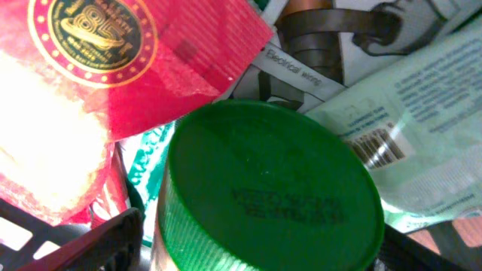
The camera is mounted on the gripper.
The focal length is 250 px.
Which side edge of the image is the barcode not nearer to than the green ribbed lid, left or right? left
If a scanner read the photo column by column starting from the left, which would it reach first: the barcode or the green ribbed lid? the green ribbed lid
